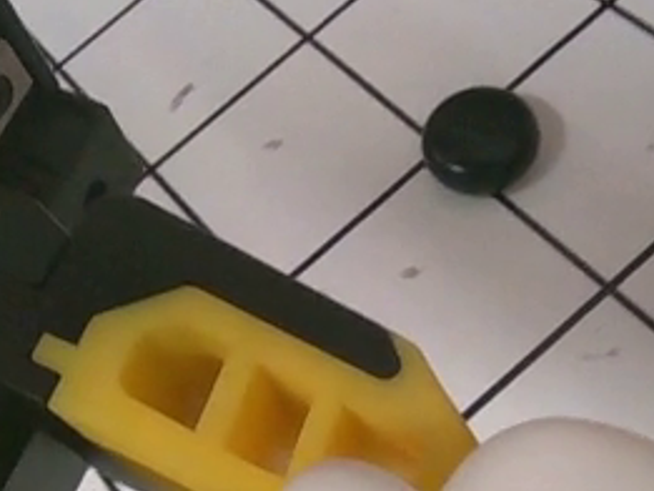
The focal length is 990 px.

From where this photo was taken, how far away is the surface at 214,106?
489 mm

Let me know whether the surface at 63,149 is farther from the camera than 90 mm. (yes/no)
yes

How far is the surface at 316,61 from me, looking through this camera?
482 mm

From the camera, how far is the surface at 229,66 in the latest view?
499 mm

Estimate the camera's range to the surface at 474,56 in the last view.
457 mm

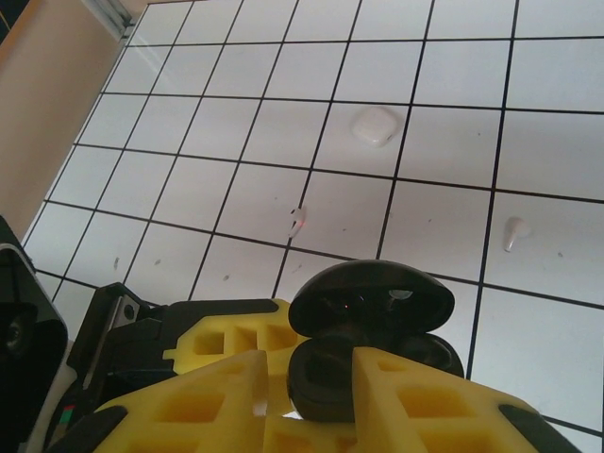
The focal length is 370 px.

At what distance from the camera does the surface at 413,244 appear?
380 mm

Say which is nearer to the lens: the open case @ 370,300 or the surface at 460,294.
the open case @ 370,300

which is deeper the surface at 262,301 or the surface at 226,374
the surface at 262,301

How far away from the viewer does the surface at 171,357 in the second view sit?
116 mm

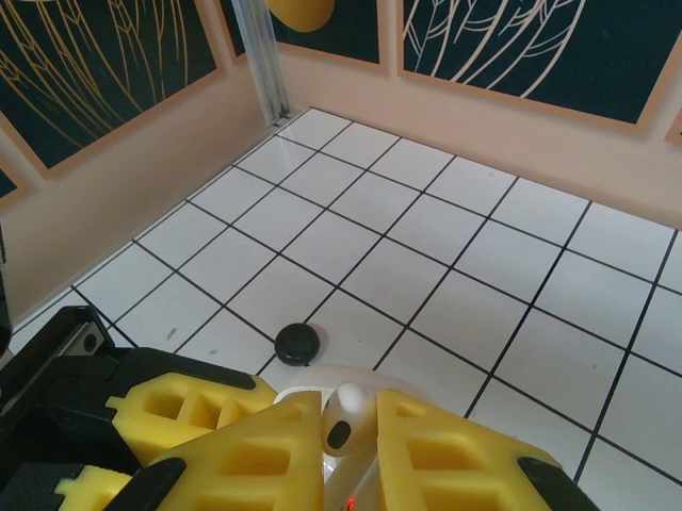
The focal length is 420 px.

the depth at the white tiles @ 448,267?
515 mm

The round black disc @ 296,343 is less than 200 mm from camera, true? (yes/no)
no

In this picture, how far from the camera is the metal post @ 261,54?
743 mm

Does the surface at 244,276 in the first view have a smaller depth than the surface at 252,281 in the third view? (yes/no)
yes

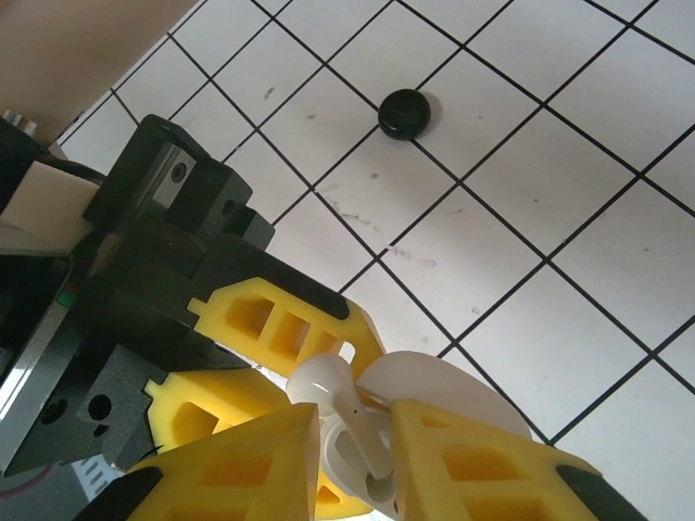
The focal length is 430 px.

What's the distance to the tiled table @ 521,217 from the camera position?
360 mm

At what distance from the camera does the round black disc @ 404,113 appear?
393 mm

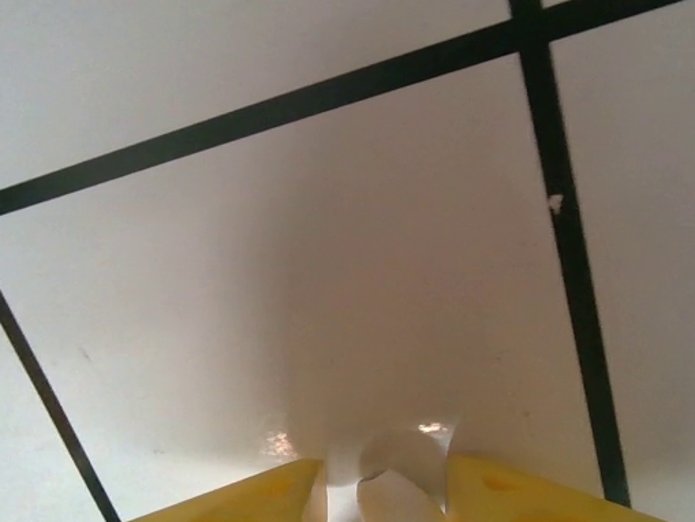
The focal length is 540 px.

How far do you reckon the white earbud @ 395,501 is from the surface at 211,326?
43 mm

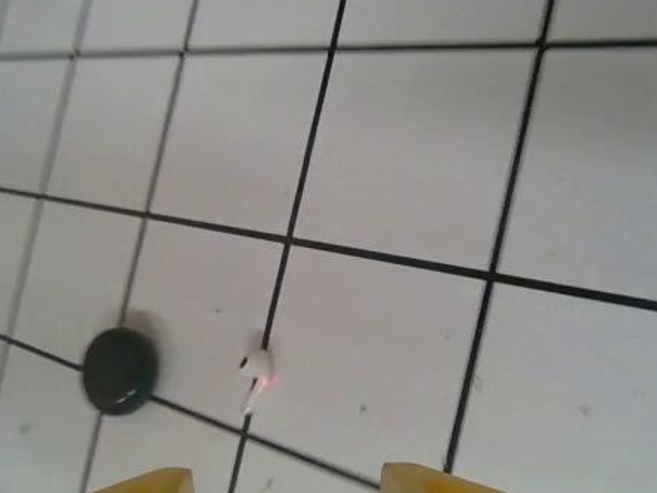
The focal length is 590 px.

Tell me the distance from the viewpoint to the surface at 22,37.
423 mm

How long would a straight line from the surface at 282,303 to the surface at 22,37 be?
307 mm

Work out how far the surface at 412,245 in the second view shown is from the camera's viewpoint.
380 mm

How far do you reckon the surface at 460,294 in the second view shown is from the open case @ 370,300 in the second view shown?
277 mm

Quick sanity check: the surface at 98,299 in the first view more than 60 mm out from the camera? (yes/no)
yes

